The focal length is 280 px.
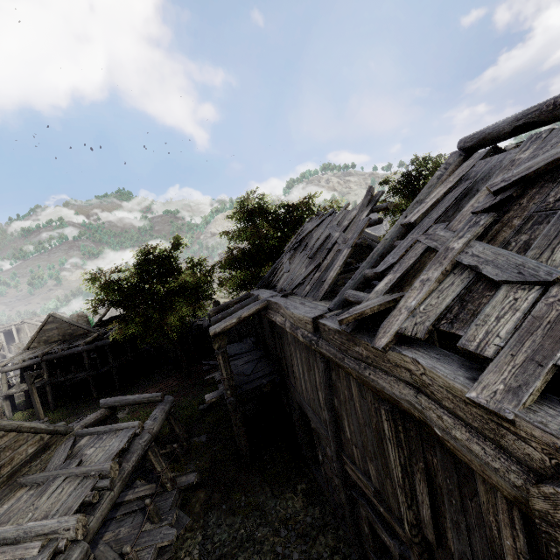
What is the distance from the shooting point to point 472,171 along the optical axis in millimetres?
5594

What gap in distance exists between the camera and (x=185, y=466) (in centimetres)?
1127

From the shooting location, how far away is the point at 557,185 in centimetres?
360

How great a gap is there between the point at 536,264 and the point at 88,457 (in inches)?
442

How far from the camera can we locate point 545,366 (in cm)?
221

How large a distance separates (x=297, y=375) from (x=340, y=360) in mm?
4136

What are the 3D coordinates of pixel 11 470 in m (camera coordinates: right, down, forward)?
(-7.03, 4.99, 7.34)

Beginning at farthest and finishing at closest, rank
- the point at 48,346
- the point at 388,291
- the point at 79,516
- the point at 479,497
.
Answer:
the point at 48,346 > the point at 79,516 > the point at 388,291 > the point at 479,497

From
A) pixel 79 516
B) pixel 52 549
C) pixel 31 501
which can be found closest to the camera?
pixel 52 549

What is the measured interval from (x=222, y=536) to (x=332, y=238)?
34.4ft

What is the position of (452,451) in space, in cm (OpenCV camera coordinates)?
(174, 174, 283)

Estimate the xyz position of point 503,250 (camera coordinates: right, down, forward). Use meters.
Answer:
(2.64, -0.35, 3.31)

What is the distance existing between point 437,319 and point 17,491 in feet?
34.5

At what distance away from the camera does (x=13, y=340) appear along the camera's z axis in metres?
49.8

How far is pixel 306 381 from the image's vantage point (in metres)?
7.90

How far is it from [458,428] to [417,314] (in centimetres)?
135

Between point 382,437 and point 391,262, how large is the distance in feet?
9.36

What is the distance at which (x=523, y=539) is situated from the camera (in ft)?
7.48

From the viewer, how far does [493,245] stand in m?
3.62

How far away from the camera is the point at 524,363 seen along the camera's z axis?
2326mm

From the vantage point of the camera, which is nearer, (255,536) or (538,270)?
(538,270)

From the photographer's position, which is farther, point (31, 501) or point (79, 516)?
point (31, 501)

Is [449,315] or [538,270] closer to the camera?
[538,270]
